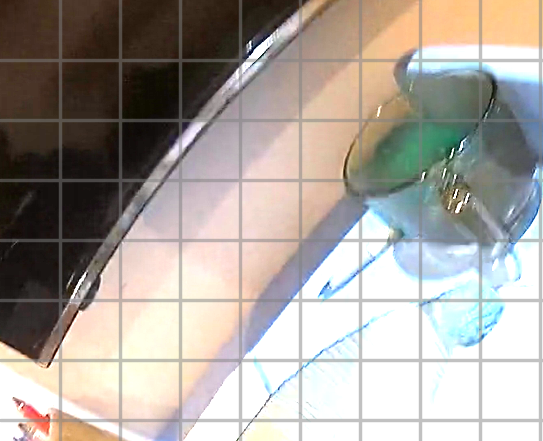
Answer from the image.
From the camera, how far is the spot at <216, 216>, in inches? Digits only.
17
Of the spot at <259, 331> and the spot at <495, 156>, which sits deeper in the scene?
spot at <259, 331>
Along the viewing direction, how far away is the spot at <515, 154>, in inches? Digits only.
10
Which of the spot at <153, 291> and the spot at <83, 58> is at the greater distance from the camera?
spot at <153, 291>
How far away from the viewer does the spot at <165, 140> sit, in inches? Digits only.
12
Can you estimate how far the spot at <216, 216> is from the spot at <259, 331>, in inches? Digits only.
4
